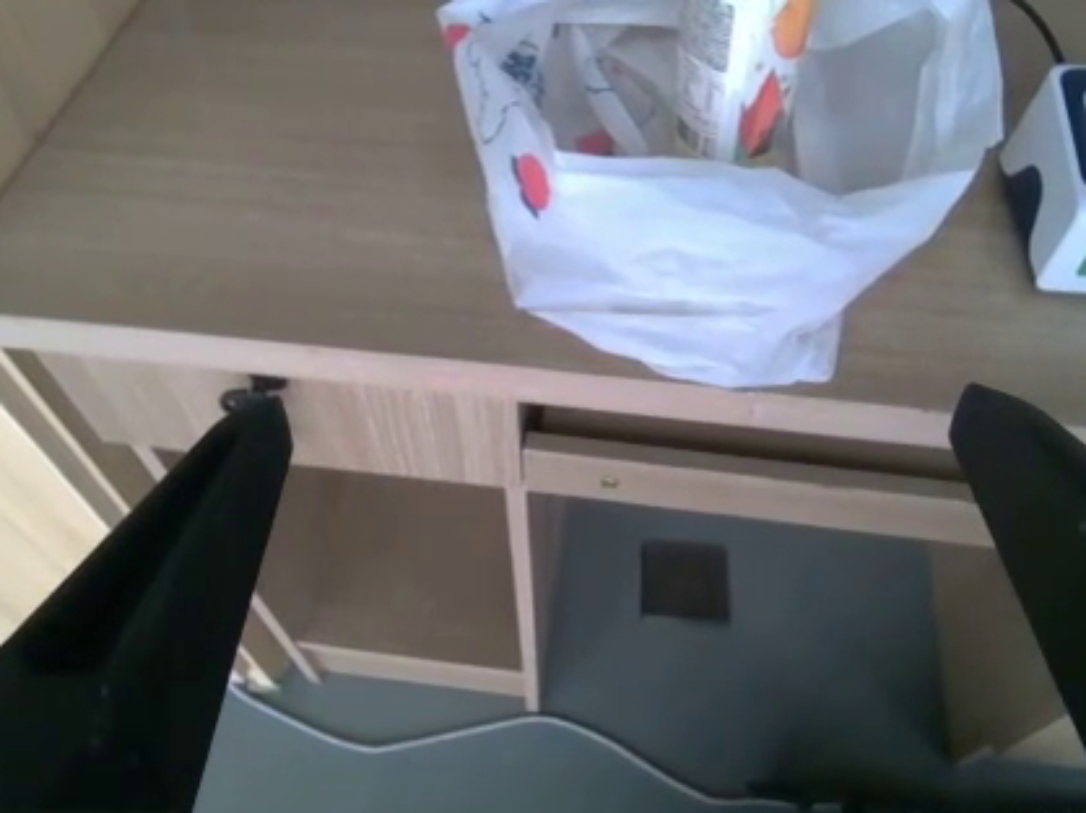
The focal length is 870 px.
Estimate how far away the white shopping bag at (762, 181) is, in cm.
41.4
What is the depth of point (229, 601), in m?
0.104
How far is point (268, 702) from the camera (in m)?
1.068
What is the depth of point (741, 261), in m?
0.384
